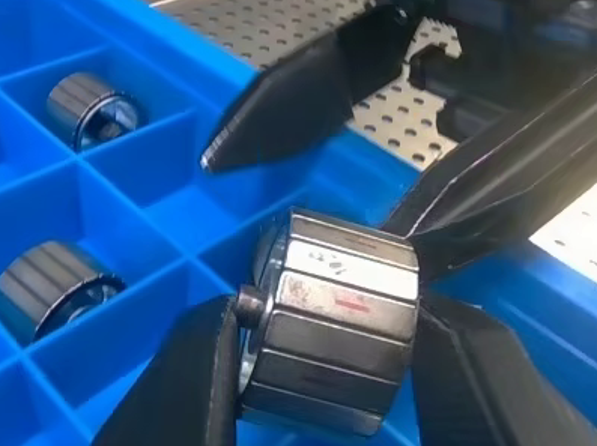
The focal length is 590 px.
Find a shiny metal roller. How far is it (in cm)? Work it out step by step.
Location: (92, 113)
Edge pixels: (55, 122), (124, 93)
Span in pixels = √((124 − 55)² + (122 − 93)²) = 75 px
Actual span ≈ 2.9 cm
Distance = focal length × actual span ÷ span in pixels = 590 × 2.9 ÷ 75 = 22.8 cm
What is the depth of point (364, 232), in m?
0.100
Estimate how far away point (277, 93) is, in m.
0.163
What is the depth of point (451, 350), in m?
0.078
